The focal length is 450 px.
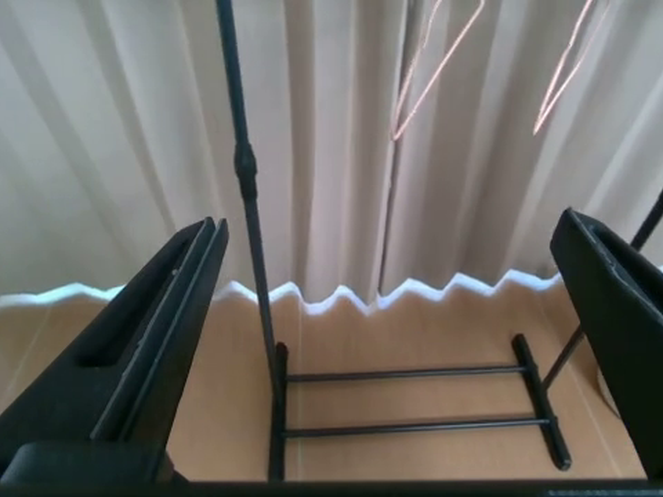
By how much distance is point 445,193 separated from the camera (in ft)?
4.184

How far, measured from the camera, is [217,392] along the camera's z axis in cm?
132.9

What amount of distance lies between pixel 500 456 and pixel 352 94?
1016 millimetres

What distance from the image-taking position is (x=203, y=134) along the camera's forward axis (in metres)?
1.145

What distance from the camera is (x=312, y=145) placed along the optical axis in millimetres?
1109

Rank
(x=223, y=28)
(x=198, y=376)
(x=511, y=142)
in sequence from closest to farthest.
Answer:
(x=223, y=28) → (x=511, y=142) → (x=198, y=376)

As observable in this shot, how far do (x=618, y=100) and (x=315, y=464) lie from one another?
4.009 feet

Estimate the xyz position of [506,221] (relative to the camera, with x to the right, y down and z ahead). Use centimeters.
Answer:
(53.8, -8.4, 136.2)

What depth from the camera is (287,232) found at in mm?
1357

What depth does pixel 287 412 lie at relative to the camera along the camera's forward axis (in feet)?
4.222

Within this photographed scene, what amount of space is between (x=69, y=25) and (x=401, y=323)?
1.181 m

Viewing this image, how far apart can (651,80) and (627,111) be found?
0.086 metres

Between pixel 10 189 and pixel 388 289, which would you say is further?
pixel 388 289

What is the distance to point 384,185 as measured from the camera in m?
1.172

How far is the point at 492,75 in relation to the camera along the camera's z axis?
1.022 m

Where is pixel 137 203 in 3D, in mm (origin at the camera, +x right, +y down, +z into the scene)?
(-535, -125, 1277)

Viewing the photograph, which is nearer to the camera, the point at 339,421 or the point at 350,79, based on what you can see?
the point at 350,79

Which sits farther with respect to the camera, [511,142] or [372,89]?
[511,142]

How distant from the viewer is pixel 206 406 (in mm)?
1301

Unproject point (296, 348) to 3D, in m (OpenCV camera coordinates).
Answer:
(-0.109, 0.314, 1.432)

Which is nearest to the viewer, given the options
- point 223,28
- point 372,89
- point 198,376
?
point 223,28

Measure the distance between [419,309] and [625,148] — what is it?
2.570 feet

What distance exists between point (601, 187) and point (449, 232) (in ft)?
1.501
